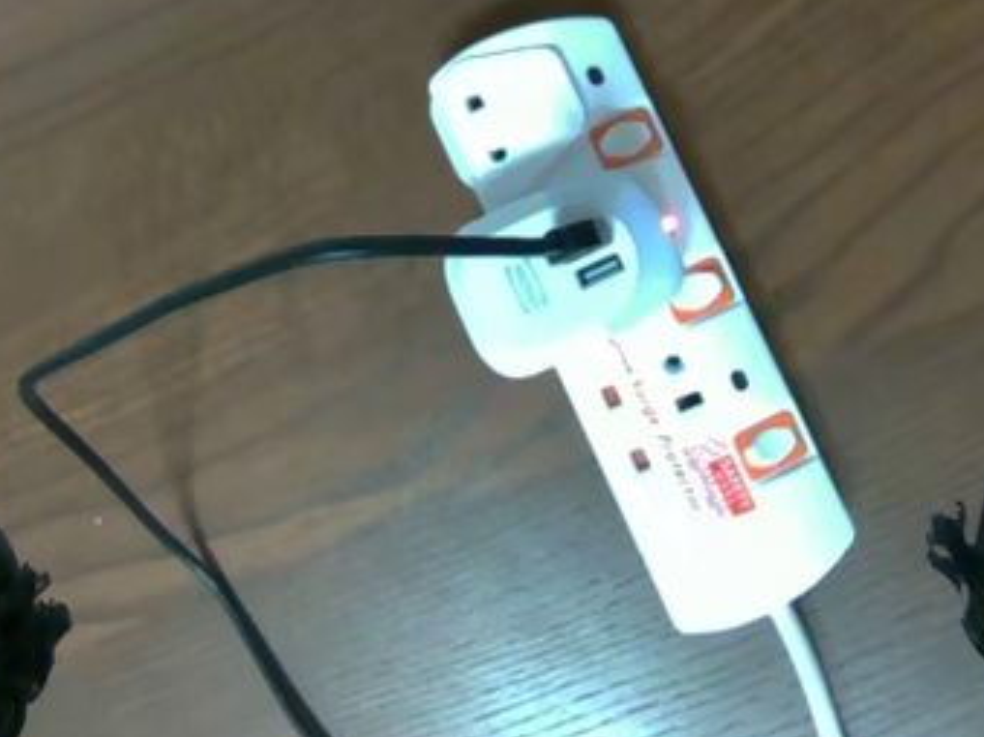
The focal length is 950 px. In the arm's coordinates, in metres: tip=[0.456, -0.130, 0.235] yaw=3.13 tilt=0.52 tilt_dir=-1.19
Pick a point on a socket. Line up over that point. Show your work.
Socket: at (634, 340)
Where the gripper would land: (611, 373)
Gap right in the image ≈ 0.007 m
Gap up in the image ≈ 0.011 m
Image right, in the arm's axes = (cos(yaw), sin(yaw)) = (cos(3.13), sin(3.13)) = (-1.000, 0.012)
Image up, in the arm's axes = (-sin(yaw), cos(yaw)) = (-0.012, -1.000)
Move = gap right * image right + gap up * image up = 0.007 * (-1.000, 0.012) + 0.011 * (-0.012, -1.000) = (-0.007, -0.011) m
New position = tip + move = (0.456, -0.130) + (-0.007, -0.011) = (0.449, -0.141) m
Length of the move = sqrt((-0.007)^2 + (-0.011)^2) = 0.013 m
Lined up to begin with (within 0.02 m)? 0.013 < 0.02, so yes
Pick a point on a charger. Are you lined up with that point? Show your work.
Charger: at (544, 297)
Where the gripper would land: (611, 373)
Gap right in the image ≈ -0.017 m
Gap up in the image ≈ 0.025 m
Image right, in the arm's axes = (cos(yaw), sin(yaw)) = (cos(3.13), sin(3.13)) = (-1.000, 0.012)
Image up, in the arm's axes = (-sin(yaw), cos(yaw)) = (-0.012, -1.000)
Move = gap right * image right + gap up * image up = -0.017 * (-1.000, 0.012) + 0.025 * (-0.012, -1.000) = (0.017, -0.025) m
New position = tip + move = (0.456, -0.130) + (0.017, -0.025) = (0.473, -0.155) m
Length of the move = sqrt(0.017^2 + (-0.025)^2) = 0.030 m
Lined up (within 0.02 m)? 0.030 >= 0.02, so no
